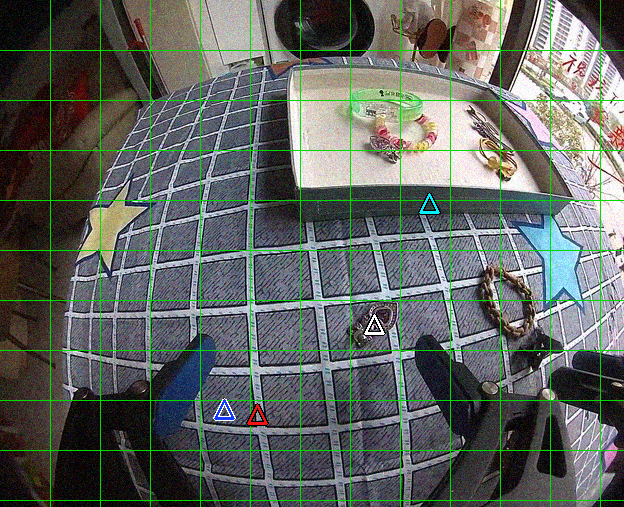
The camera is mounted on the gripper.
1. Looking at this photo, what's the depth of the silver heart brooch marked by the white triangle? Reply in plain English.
In this image, the depth of the silver heart brooch marked by the white triangle is roughly 5 in.
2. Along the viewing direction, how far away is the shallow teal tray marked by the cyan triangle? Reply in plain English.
Measured from the camera, the shallow teal tray marked by the cyan triangle is 6 in away.
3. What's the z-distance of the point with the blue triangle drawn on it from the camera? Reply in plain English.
In this image, the depth of the point with the blue triangle drawn on it is roughly 5 in.
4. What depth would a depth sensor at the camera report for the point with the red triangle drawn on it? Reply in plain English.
From the viewpoint of this photo, the point with the red triangle drawn on it is 5 in away.
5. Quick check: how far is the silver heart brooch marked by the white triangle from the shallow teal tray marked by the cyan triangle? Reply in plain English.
The distance separating the silver heart brooch marked by the white triangle and the shallow teal tray marked by the cyan triangle is roughly 4 in.
